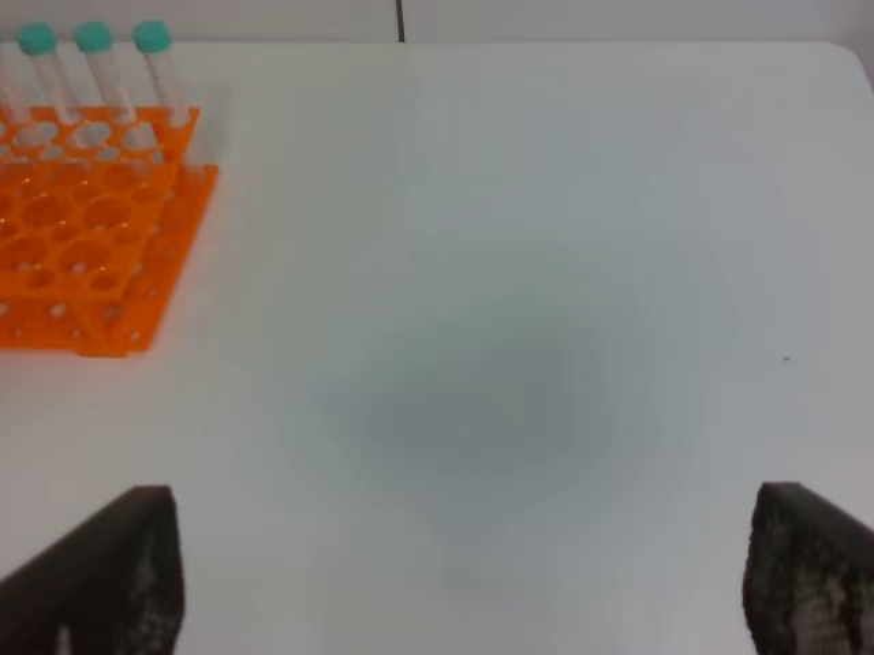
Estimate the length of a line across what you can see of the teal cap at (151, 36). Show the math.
True size ~ 2.1 cm
Edge pixels: (134, 40), (169, 33)
Size in pixels = sqrt((169 - 134)**2 + (40 - 33)**2) = 36 px
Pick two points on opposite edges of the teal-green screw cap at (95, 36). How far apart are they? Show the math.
True size ~ 2.1 cm
Edge pixels: (76, 40), (110, 33)
Size in pixels = sqrt((110 - 76)**2 + (40 - 33)**2) = 35 px
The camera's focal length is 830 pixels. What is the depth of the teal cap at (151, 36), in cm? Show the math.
Distance from the camera = focal length * true size / size in pixels = 830 * 2.1 / 36 = 48.4 cm
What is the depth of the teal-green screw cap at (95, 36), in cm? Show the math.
Distance from the camera = focal length * true size / size in pixels = 830 * 2.1 / 35 = 49.8 cm
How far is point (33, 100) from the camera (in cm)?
66.0
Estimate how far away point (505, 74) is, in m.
0.67
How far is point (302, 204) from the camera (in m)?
0.57
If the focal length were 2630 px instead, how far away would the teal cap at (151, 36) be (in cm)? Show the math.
Distance from the camera = focal length * true size / size in pixels = 2630 * 2.1 / 36 = 153.4 cm
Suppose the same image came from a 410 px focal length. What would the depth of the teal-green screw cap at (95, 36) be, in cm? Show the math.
Distance from the camera = focal length * true size / size in pixels = 410 * 2.1 / 35 = 24.6 cm
